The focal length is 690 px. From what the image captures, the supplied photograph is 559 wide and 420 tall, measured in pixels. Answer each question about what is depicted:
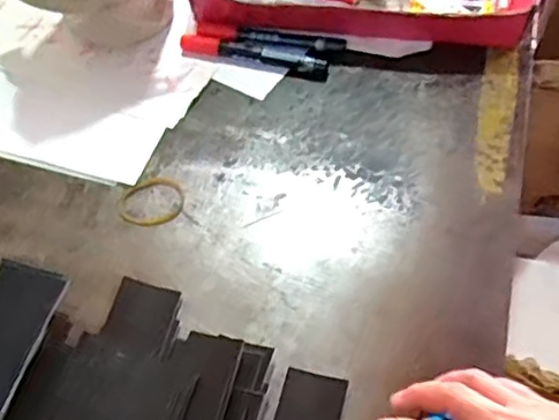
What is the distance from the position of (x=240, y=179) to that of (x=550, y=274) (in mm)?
717

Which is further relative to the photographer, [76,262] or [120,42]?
[120,42]

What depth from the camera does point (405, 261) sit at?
528 mm

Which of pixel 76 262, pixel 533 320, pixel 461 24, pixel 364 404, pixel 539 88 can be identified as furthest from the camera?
pixel 533 320

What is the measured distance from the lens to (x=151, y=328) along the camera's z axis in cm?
50.7

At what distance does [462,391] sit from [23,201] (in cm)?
36.8

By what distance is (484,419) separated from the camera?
1.307 feet

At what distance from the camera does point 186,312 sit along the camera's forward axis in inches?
20.20

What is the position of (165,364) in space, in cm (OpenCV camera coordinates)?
(-8.1, 11.0, 49.6)

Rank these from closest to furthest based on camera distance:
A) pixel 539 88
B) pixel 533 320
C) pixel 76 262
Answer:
pixel 76 262, pixel 539 88, pixel 533 320

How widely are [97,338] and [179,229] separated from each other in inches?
4.11

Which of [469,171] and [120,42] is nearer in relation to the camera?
[469,171]

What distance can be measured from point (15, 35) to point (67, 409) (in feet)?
1.176

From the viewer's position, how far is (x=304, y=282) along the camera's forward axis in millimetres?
519

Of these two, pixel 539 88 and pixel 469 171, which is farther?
pixel 539 88

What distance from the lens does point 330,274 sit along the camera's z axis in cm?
52.3

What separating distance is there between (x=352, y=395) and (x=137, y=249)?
196 mm

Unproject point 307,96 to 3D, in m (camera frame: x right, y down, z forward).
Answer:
(0.024, -0.100, 0.608)

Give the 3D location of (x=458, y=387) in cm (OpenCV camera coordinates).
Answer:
(10.9, 10.8, 42.1)

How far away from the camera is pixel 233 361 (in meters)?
0.492

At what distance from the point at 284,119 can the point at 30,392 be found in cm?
29.2

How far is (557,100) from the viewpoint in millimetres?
937

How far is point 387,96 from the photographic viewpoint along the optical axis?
1.990 ft
